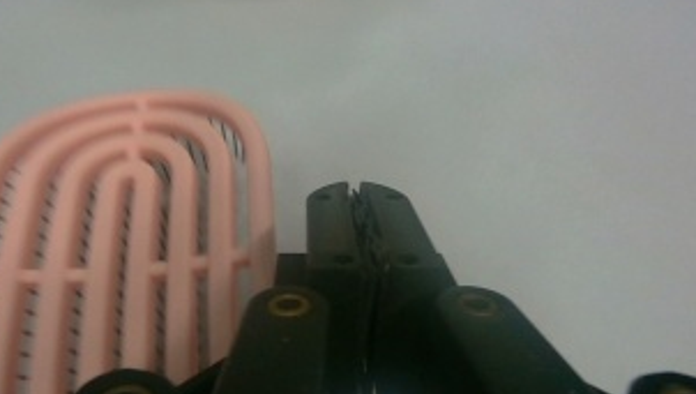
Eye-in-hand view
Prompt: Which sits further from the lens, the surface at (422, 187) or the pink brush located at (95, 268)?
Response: The surface at (422, 187)

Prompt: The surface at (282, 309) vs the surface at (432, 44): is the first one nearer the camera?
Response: Yes

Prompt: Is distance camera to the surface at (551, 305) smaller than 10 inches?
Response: Yes

